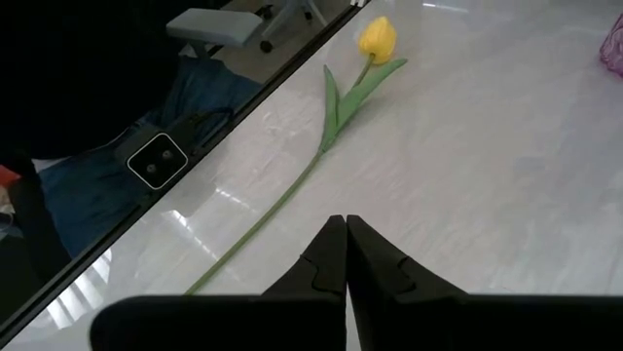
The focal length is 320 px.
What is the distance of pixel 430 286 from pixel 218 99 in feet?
2.154

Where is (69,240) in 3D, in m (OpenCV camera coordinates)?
(-0.416, 0.106, 0.523)

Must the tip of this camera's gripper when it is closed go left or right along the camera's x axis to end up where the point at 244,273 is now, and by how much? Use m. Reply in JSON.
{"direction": "left", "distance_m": 0.066}

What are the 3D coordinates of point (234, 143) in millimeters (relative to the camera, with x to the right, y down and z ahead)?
(-86, -35, 329)

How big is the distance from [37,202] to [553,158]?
2.606ft

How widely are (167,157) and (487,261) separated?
27.4 cm

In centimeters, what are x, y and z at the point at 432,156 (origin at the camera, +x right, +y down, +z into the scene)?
(10.0, -1.8, 27.0)

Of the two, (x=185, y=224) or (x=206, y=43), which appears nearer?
(x=185, y=224)

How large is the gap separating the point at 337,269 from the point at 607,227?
0.780 ft

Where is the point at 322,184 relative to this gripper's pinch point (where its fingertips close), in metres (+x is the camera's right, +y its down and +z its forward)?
(-0.005, -0.012, 0.167)

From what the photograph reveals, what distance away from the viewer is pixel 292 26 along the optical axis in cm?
185.2

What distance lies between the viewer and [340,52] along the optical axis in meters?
0.382

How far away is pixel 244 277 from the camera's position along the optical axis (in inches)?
9.49

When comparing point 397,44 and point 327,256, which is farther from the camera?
point 397,44

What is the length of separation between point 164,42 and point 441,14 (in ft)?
1.877

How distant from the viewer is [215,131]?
0.342 m

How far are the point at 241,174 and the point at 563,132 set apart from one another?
11.08 inches

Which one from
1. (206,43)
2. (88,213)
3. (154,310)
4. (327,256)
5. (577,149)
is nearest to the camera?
(154,310)

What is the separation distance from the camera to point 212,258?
0.839 ft

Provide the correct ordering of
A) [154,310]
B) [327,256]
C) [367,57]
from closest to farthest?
[154,310] < [327,256] < [367,57]

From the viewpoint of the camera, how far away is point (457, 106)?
29.7cm

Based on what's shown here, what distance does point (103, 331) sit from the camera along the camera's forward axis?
0.035 m

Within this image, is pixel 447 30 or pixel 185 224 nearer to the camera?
pixel 185 224

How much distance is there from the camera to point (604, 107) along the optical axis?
10.34 inches

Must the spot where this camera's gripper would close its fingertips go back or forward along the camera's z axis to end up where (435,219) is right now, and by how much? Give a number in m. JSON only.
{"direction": "forward", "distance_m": 0.127}

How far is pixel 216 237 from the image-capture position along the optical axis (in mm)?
267

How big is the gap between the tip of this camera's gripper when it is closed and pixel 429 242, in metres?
0.141
